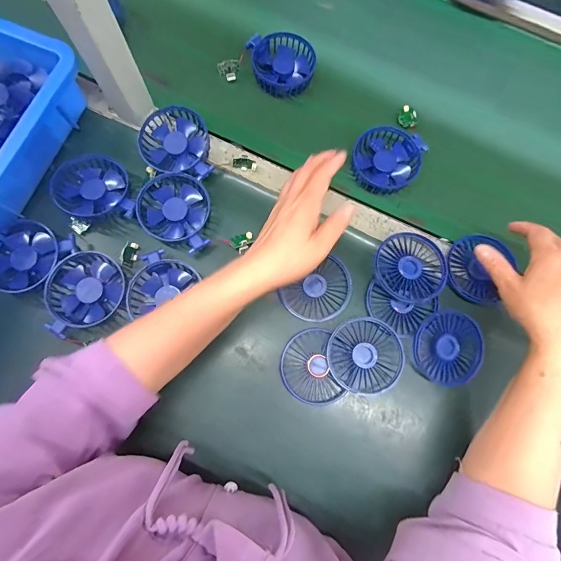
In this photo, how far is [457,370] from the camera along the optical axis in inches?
16.87

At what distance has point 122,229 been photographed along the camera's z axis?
0.475 m

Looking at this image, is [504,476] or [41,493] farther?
[504,476]

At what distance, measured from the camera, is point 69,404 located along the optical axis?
28.5 cm

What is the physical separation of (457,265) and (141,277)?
38.6cm

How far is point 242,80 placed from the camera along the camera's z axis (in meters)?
0.533

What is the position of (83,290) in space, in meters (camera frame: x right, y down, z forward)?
(-0.231, 0.011, 0.419)

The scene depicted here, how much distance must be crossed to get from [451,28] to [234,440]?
70.5 centimetres

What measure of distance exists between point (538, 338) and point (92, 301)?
0.468m

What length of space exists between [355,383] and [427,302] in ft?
0.426

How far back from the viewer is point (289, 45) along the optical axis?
50.5 cm

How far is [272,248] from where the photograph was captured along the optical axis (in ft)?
1.065

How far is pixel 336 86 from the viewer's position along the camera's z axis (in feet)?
2.094

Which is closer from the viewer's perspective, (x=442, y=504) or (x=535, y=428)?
(x=535, y=428)

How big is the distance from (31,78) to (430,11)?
593 millimetres

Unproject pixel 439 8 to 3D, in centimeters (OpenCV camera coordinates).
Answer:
(25.3, -43.4, 57.1)

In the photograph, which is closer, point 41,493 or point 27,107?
point 41,493

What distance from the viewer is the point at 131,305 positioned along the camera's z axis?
0.426 meters

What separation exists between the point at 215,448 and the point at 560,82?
75.5 centimetres

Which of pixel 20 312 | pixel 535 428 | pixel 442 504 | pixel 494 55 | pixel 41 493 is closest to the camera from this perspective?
pixel 41 493

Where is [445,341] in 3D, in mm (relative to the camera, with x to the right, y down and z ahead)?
(197, 73, 427)

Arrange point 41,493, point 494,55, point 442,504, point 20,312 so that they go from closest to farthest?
point 41,493, point 442,504, point 20,312, point 494,55

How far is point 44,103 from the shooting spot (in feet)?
1.315
